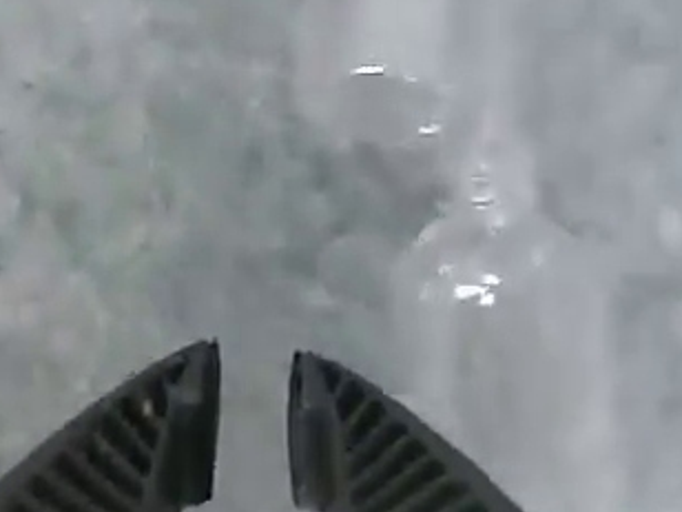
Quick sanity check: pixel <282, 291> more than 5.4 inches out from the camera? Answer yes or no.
yes
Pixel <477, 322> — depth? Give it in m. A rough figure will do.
0.21
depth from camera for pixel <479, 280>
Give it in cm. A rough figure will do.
21
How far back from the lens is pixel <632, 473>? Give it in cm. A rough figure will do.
21
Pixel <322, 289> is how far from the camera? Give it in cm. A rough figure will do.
20
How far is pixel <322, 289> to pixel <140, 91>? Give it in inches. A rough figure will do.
2
